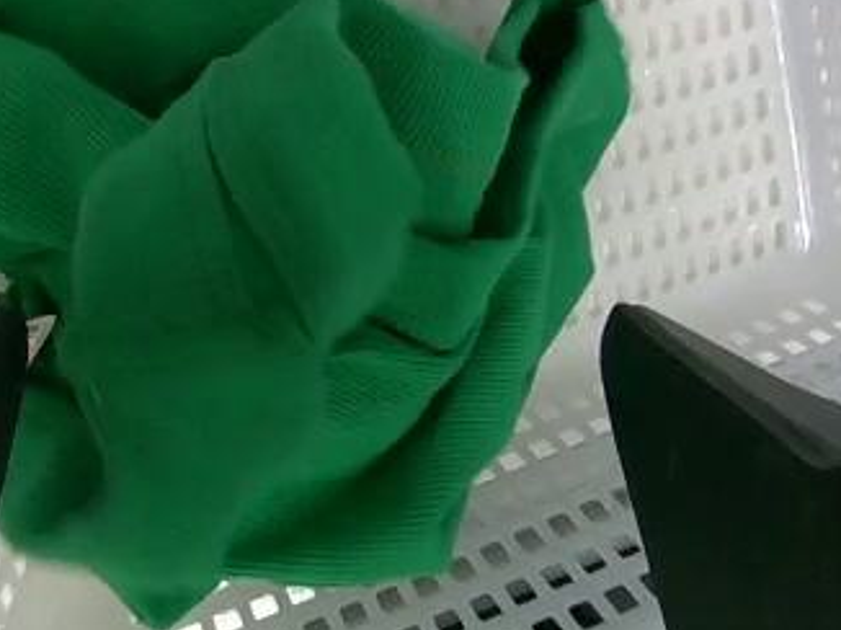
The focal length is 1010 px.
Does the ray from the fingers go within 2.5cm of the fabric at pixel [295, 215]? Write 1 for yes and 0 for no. 1
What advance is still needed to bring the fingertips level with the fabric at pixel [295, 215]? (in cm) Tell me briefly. 1.4cm more.
